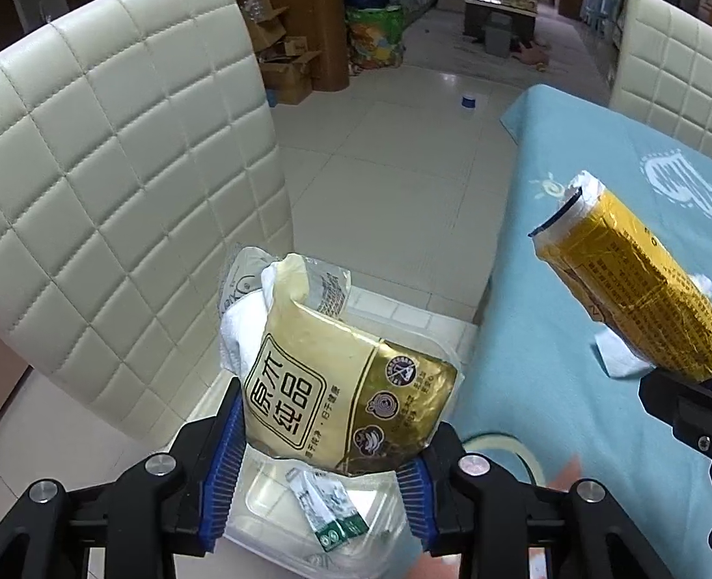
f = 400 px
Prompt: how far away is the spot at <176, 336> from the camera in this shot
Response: Looks like 44.0 cm.

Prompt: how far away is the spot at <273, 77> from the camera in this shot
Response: Looks like 188.3 cm.

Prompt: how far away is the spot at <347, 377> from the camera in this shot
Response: Looks like 8.3 cm.

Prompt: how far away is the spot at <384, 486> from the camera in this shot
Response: Looks like 43.1 cm.

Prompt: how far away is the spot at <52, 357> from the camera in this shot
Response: Looks like 27.3 cm.

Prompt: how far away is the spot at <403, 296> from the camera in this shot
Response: Looks like 123.5 cm.

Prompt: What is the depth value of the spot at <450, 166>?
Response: It's 164.1 cm away.

